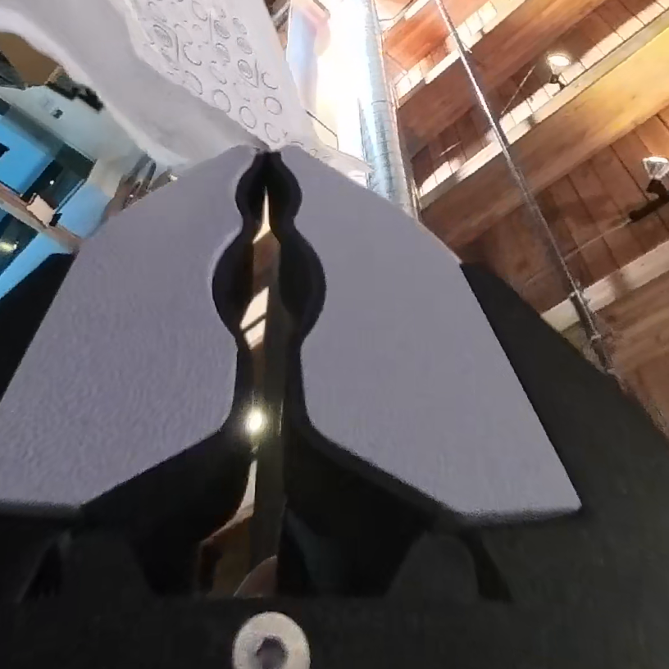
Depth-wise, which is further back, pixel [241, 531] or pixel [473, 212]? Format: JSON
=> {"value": "pixel [241, 531]"}
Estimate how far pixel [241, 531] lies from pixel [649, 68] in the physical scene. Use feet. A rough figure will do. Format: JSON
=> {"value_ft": 12}
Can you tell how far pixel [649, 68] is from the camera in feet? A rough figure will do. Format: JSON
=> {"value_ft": 10}
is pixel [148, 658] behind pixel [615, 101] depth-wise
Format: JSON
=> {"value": false}
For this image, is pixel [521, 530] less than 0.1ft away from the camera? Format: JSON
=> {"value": false}
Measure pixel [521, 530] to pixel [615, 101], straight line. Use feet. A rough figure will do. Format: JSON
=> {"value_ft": 12}
